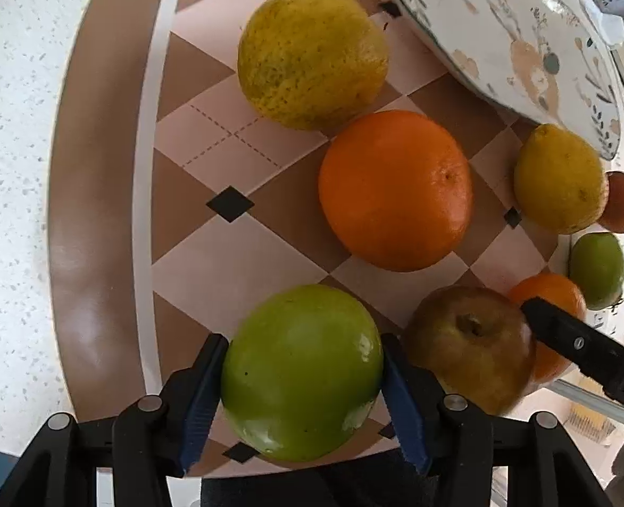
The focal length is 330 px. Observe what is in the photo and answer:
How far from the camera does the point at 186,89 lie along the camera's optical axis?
126mm

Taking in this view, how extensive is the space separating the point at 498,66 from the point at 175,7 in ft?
0.640

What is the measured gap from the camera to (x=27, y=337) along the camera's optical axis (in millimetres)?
112

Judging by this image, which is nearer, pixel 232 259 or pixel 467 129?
pixel 232 259

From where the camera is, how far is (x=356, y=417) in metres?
0.097

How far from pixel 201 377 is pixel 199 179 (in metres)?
0.083

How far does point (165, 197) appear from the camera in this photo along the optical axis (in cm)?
12.8

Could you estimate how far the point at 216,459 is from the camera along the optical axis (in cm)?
14.1

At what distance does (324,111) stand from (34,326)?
164 millimetres

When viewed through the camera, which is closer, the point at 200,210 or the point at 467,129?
the point at 200,210

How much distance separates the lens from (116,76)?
0.116 m

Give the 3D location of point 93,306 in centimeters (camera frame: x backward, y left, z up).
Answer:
(-12.2, 9.8, -2.4)

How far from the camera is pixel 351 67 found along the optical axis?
0.314 feet

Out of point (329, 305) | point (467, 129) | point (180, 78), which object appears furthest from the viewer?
point (467, 129)

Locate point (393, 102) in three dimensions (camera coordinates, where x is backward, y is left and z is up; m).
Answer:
(-0.152, -0.043, 0.078)

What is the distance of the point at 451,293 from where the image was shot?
0.434ft

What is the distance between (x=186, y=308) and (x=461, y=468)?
121mm

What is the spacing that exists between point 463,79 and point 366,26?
0.069 meters

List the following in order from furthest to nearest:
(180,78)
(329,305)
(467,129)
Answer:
(467,129), (180,78), (329,305)

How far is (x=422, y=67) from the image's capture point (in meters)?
0.155

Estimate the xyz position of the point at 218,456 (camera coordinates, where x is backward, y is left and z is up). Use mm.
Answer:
(-141, 48, -106)

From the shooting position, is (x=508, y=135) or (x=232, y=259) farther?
(x=508, y=135)

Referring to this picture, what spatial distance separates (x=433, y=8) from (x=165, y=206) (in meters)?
0.189
